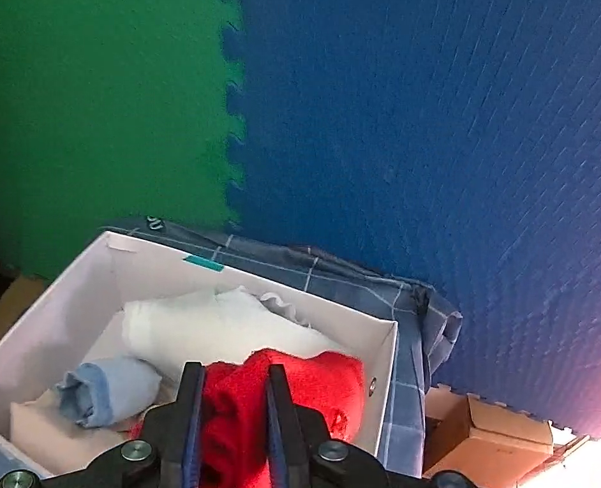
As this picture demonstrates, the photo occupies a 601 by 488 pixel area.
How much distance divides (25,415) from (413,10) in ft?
1.389

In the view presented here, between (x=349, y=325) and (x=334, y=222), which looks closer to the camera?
(x=349, y=325)

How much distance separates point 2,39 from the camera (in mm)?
369

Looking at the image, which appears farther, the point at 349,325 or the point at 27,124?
the point at 27,124

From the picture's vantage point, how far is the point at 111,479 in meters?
0.058

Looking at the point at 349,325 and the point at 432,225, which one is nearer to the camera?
the point at 349,325

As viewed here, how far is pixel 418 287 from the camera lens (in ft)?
1.624

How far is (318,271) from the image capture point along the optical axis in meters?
0.504

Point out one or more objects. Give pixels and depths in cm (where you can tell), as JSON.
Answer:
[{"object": "white box", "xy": [25, 345], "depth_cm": 24.2}, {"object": "light blue roll", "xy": [103, 388], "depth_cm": 23.8}, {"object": "red cloth", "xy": [324, 378]}]

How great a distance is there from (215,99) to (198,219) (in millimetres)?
182

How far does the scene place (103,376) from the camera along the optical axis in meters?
0.244

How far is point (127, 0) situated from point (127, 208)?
11.91 inches

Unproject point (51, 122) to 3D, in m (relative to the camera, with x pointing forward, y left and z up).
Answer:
(0.457, 0.342, 0.181)

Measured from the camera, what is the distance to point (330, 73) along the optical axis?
348mm

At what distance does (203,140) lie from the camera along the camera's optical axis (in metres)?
0.444

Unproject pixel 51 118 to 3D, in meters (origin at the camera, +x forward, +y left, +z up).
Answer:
(0.453, 0.340, 0.186)

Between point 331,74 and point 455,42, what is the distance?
4.80 inches

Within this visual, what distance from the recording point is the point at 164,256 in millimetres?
337
